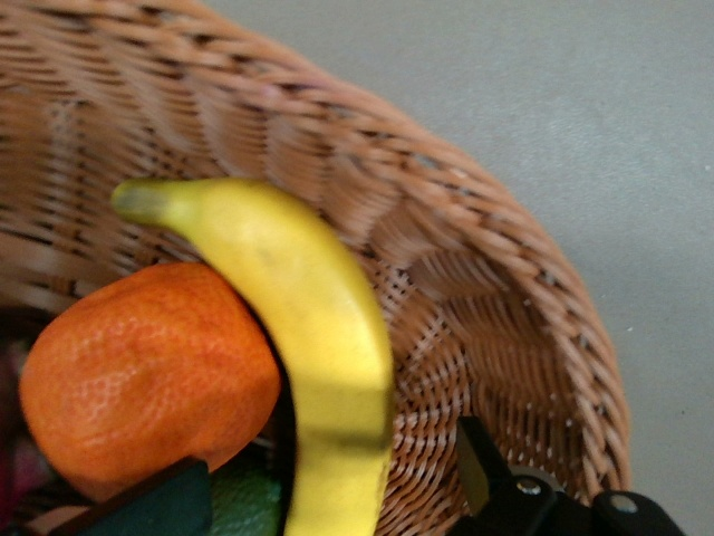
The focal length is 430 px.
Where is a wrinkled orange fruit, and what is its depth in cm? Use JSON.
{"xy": [145, 374], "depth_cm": 12.0}
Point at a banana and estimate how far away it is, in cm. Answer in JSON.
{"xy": [301, 324], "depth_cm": 13.6}
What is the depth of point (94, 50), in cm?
11.6
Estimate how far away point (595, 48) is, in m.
0.166
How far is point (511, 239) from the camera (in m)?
0.117
